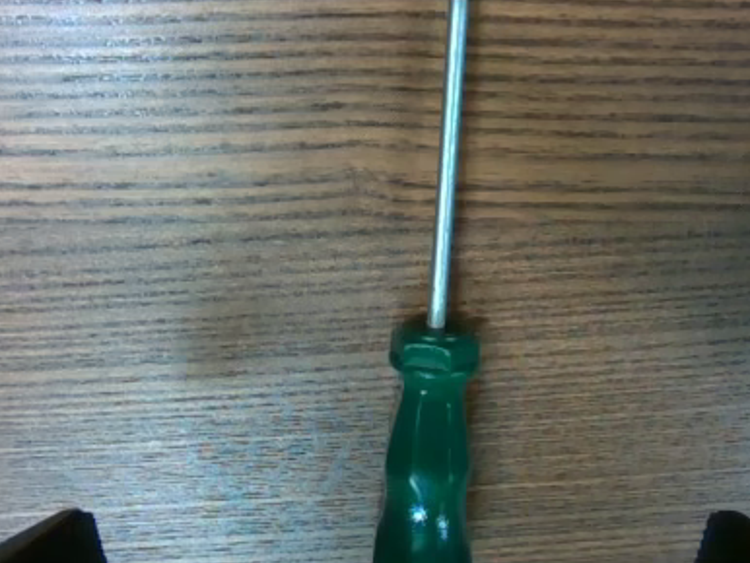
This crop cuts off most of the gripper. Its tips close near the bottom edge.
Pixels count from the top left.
> Vertical misalignment, gripper frame, to the green-handled screwdriver: how much and which way? Roughly is fine.
Down: 0.02 meters.
> What is the two-direction offset between the gripper axis and the thin metal shaft?
(A) right: 0.01 meters and up: 0.07 meters
(B) right: 0.01 meters and down: 0.07 meters
(A) right: 0.01 meters and up: 0.07 meters
> what depth is the thin metal shaft at
(A) 0.21 meters
(B) 0.10 meters
(B) 0.10 meters
